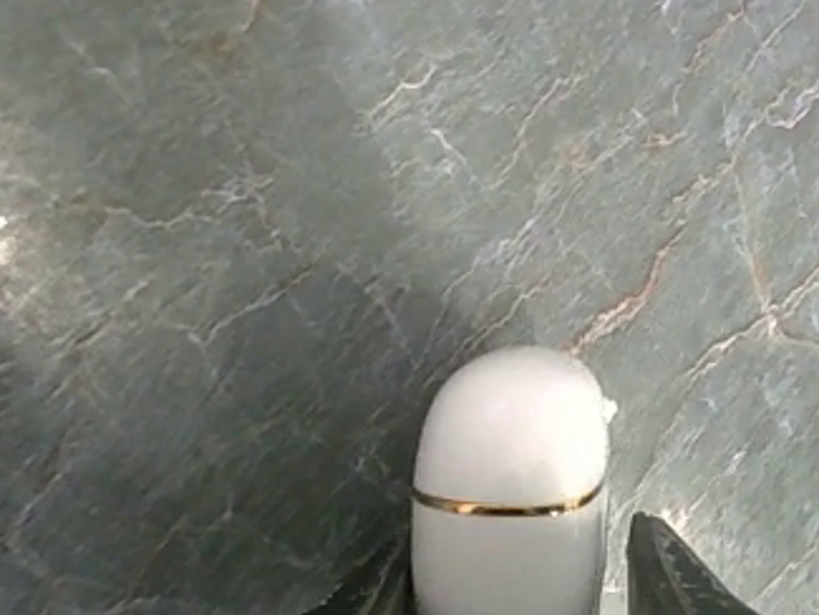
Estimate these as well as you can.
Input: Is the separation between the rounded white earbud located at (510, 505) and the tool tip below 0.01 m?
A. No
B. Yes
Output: A
